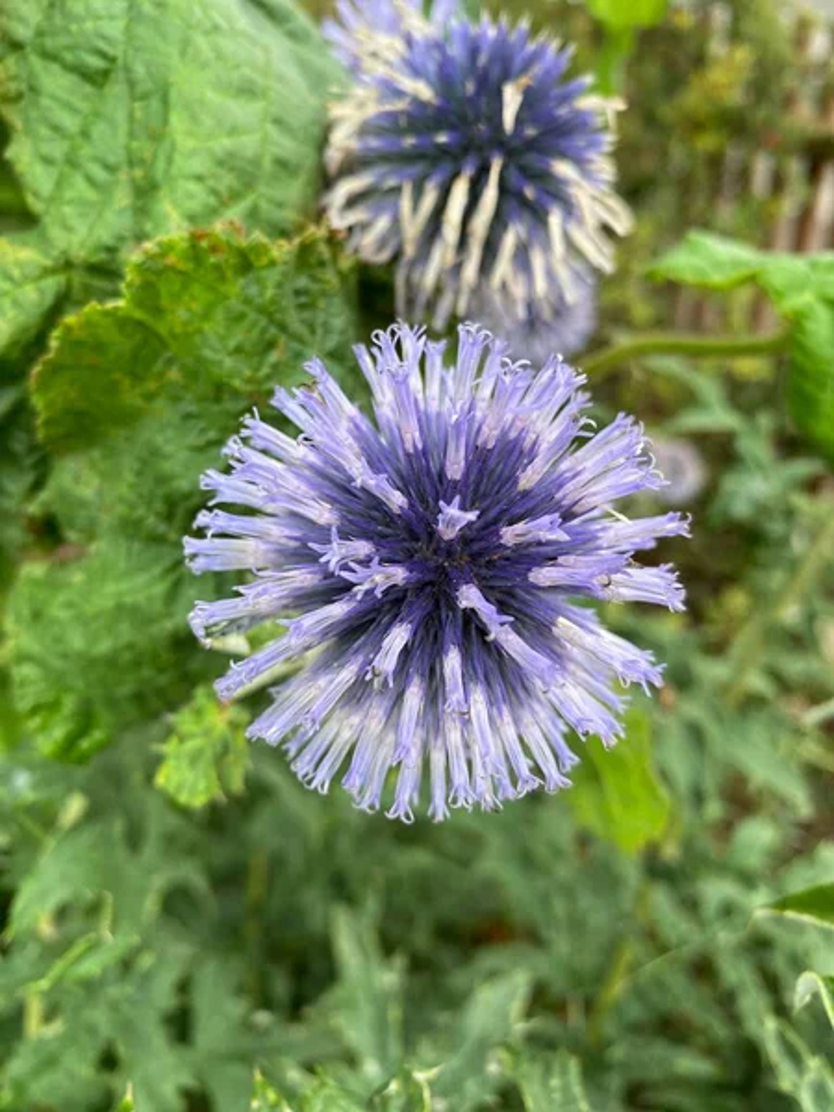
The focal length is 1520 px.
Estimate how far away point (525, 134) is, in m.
0.171
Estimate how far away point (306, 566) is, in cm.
14.4
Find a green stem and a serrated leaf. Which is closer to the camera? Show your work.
Green stem: at (682, 349), depth ≈ 18.6 cm
Serrated leaf: at (182, 373), depth ≈ 16.1 cm
Depths: 16.1 < 18.6
Closer: serrated leaf
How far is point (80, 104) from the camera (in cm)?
16.2
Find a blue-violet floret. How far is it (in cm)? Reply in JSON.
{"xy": [434, 573], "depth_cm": 14.7}
